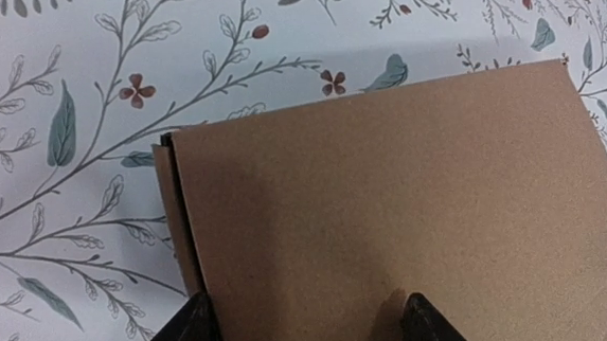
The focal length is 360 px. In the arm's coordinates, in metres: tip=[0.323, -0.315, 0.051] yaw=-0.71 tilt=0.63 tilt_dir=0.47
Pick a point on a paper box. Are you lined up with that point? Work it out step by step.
Paper box: pixel (464, 191)
Where the gripper would land, going straight down: (308, 314)
Error right in the picture ≈ 0.056 m
Error up in the picture ≈ 0.035 m
Picture right, in the arm's axes = (cos(yaw), sin(yaw)) = (cos(-0.71), sin(-0.71)) = (0.758, -0.652)
Picture up, in the arm's axes = (-sin(yaw), cos(yaw)) = (0.652, 0.758)
Move = error right × picture right + error up × picture up = 0.056 × (0.758, -0.652) + 0.035 × (0.652, 0.758) = (0.065, -0.010) m
New position = tip + move = (0.323, -0.315) + (0.065, -0.010) = (0.388, -0.325) m
Distance to move = √(0.065² + (-0.010)²) = 0.066 m
Lined up (within 0.02 m)? 0.066 ≥ 0.02, so no
